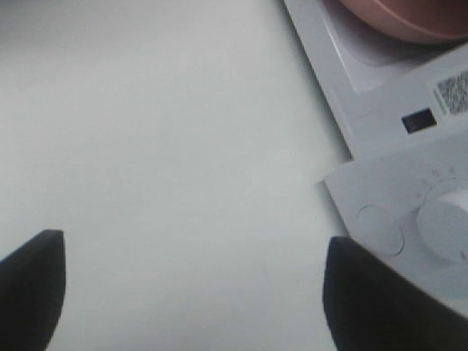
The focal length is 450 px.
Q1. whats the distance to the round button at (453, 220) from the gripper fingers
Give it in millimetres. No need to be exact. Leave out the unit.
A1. 168

